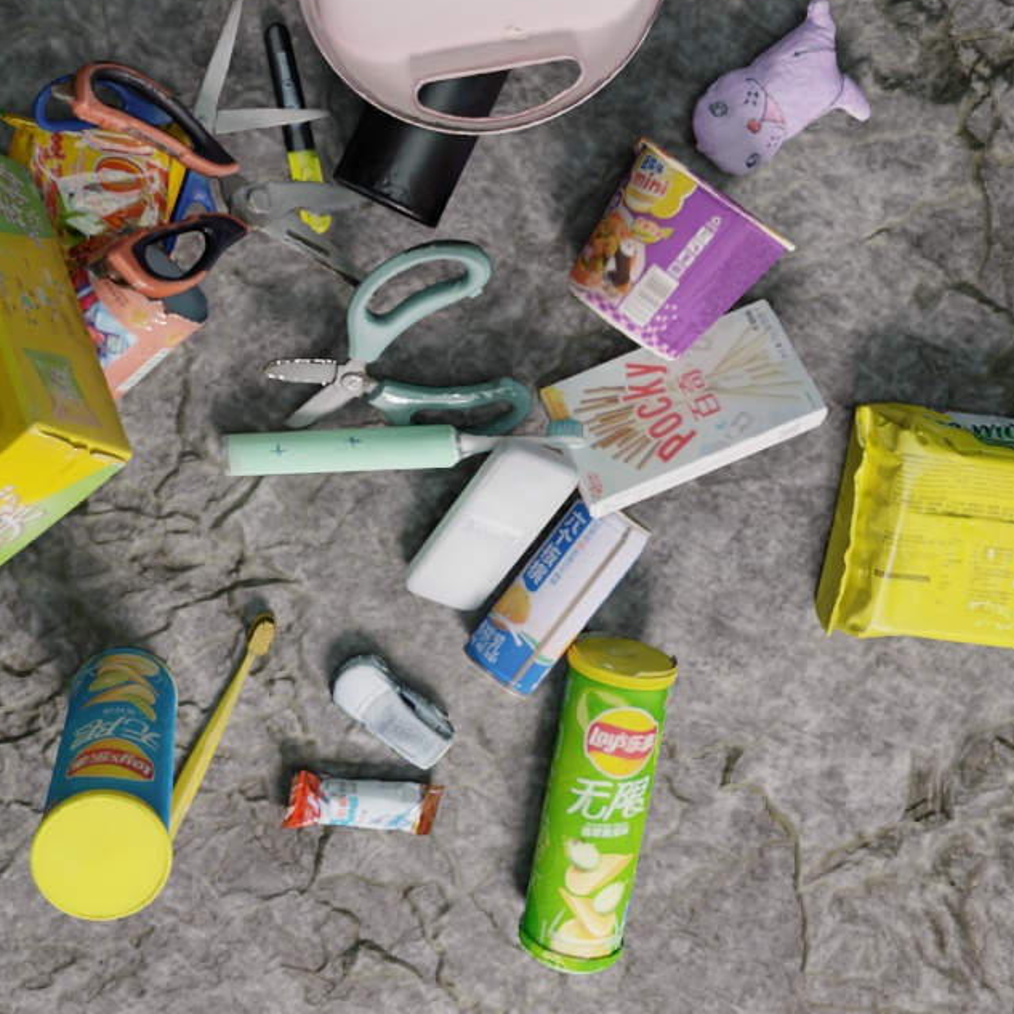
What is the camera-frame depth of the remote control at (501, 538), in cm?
91.2
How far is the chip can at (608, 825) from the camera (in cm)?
96.9
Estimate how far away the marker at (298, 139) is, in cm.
87.1
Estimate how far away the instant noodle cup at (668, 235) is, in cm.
87.6
